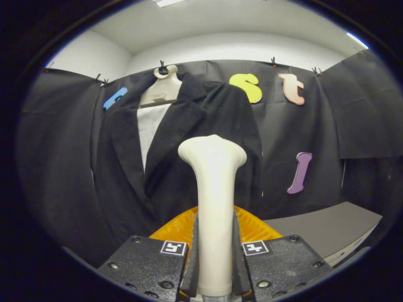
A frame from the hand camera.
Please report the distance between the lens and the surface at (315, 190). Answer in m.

0.604

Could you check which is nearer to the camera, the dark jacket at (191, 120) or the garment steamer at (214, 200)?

garment steamer

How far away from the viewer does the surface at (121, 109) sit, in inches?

10.1

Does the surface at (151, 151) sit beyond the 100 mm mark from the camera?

yes

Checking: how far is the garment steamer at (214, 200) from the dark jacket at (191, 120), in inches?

7.0

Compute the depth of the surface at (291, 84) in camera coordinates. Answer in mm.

617

